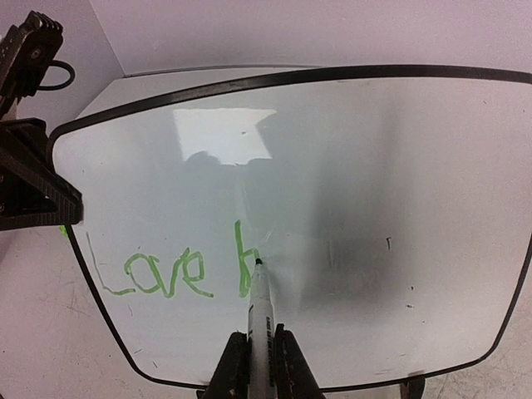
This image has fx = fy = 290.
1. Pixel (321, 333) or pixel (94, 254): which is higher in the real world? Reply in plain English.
It's pixel (94, 254).
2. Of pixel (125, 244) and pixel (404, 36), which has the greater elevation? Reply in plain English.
Pixel (125, 244) is higher.
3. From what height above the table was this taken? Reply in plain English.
The camera is at 258 millimeters.
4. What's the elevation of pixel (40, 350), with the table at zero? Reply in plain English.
It's 0 millimeters up.
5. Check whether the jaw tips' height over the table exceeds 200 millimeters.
nope
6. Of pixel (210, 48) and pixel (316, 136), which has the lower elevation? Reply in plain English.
It's pixel (210, 48).
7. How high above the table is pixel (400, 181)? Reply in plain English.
It's 156 millimeters up.
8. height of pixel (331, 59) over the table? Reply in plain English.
It's 0 millimeters up.
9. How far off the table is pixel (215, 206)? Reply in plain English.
Its height is 153 millimeters.
